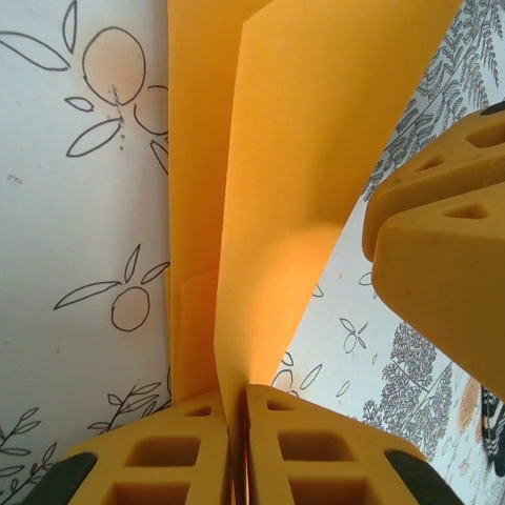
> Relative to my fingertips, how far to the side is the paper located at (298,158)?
Something like 1.2 cm to the right.
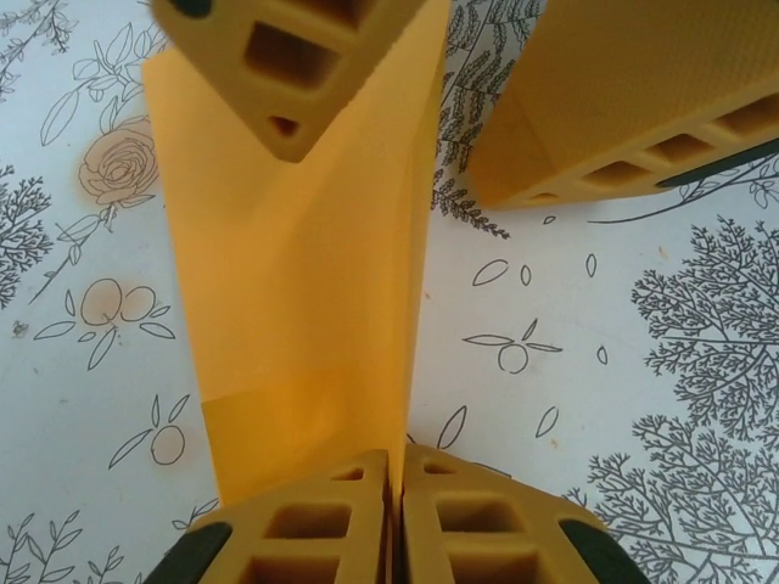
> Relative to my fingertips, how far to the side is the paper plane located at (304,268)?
Something like 2.1 cm to the left.
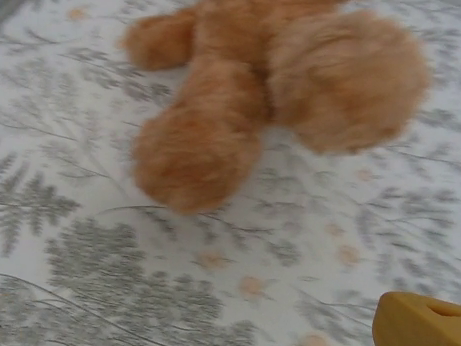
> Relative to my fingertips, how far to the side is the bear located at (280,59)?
Something like 4.5 cm to the right.
